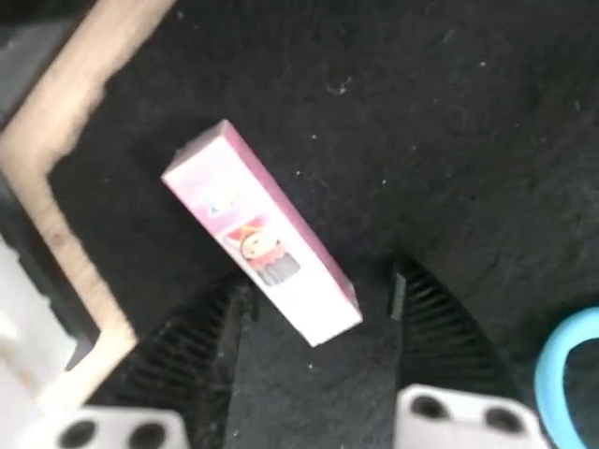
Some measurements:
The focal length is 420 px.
nearest to cam (the point at <294, 42>|the point at <77, 379>):
The point at <294, 42>
the point at <506, 188> distance from viewpoint:
0.118 m
the point at <193, 131> distance from viewpoint:
0.106 m
depth reading for the point at <451, 144>:
0.112 m
depth reading for the point at <305, 59>:
0.100 m
distance the point at <193, 131> to the point at <550, 79>:
0.091 m
the point at <550, 79> depth:
0.107 m
